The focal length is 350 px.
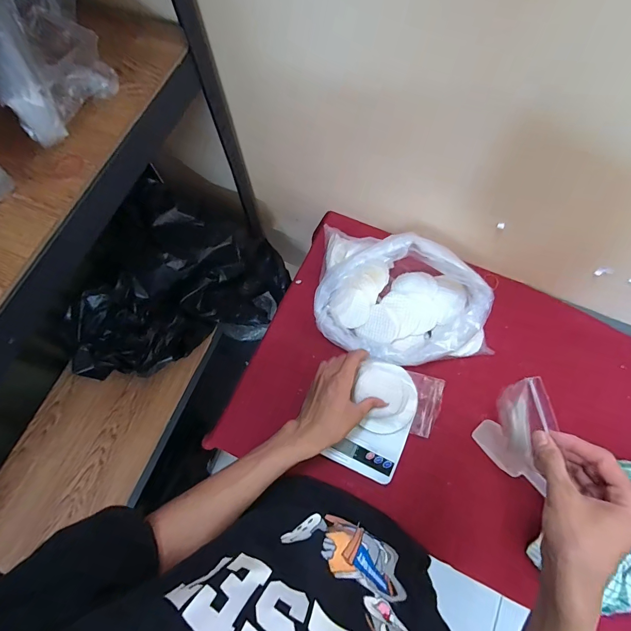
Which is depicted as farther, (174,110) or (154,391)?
(154,391)

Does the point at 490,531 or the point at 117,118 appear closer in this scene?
the point at 117,118

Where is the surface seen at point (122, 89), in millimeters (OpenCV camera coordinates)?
(-238, -279, 427)

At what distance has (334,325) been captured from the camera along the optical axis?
59.7cm

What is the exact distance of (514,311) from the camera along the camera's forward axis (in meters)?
0.688

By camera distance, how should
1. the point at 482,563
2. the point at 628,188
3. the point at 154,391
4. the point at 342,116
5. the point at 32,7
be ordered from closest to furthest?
1. the point at 32,7
2. the point at 482,563
3. the point at 628,188
4. the point at 342,116
5. the point at 154,391

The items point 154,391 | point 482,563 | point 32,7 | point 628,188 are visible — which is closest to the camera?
point 32,7

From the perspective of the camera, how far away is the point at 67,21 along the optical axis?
398 millimetres

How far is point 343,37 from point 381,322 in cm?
53.4

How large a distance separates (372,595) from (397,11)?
3.003 ft

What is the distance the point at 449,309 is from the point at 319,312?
234mm

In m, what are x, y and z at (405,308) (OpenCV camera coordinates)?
(0.162, -0.013, 0.621)

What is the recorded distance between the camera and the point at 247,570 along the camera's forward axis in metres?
0.280

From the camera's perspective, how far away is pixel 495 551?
0.509 meters

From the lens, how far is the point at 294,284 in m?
0.666

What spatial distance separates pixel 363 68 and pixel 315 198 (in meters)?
0.268

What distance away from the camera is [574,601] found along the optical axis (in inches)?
11.26

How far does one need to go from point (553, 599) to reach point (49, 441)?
0.944 meters

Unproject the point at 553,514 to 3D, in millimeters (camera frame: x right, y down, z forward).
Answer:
(217, 181, 315)

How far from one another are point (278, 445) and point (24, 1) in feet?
1.929

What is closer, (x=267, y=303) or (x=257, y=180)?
(x=257, y=180)

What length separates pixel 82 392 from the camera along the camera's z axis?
81.5 centimetres

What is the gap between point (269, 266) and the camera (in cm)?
86.3
